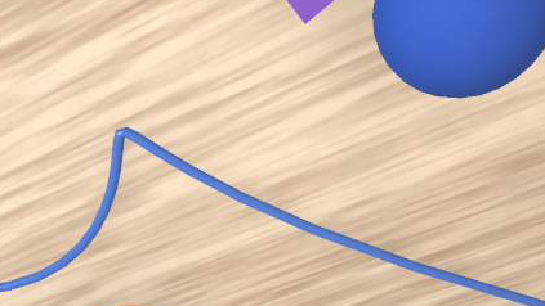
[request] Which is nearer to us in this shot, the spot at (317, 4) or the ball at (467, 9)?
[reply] the ball at (467, 9)
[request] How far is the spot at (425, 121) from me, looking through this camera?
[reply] 22.5 centimeters
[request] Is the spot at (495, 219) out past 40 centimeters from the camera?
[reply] no
